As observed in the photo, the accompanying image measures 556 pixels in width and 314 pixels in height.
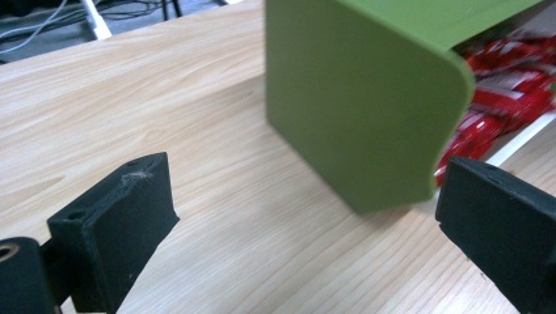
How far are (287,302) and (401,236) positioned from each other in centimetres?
9.0

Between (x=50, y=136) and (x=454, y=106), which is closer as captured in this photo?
(x=454, y=106)

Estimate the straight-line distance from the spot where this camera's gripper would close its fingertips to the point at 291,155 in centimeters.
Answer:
12.5

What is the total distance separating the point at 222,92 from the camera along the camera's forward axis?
0.287 m

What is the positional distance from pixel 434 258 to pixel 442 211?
0.420ft

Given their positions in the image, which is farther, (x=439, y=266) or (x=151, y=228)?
(x=439, y=266)

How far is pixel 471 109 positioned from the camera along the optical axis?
6.58 inches

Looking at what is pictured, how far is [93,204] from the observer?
63 millimetres

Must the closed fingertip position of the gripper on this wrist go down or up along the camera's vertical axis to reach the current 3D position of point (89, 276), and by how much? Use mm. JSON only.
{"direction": "down", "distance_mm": 18}

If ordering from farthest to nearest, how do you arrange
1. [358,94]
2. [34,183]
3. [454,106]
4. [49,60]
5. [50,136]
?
[49,60] > [50,136] > [34,183] > [358,94] > [454,106]

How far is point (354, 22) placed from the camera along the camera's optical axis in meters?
0.130

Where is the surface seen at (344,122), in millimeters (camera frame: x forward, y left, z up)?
(168, -39, 21)

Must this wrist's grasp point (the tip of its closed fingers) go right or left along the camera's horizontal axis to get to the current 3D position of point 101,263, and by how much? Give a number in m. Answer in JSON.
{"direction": "left", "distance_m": 0.047}

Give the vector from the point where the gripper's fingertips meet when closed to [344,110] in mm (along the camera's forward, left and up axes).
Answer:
(50, -28, 34)

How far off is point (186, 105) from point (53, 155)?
117 mm

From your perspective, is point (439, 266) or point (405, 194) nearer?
point (405, 194)

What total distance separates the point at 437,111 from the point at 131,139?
232 mm

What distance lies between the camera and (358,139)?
0.538 feet

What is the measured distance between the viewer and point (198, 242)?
19.1 cm

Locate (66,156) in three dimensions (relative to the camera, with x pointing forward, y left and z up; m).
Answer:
(0.232, 0.174, 0.001)

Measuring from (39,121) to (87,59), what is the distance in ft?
0.327

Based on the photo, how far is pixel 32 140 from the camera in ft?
0.795

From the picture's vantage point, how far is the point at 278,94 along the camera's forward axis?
0.219 meters

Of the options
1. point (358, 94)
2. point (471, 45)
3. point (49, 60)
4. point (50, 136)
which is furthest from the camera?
point (49, 60)

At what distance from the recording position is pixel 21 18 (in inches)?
62.18

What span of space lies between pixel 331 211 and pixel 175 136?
0.481 feet

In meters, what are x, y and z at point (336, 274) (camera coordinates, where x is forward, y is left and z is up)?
(0.179, -0.037, -0.074)
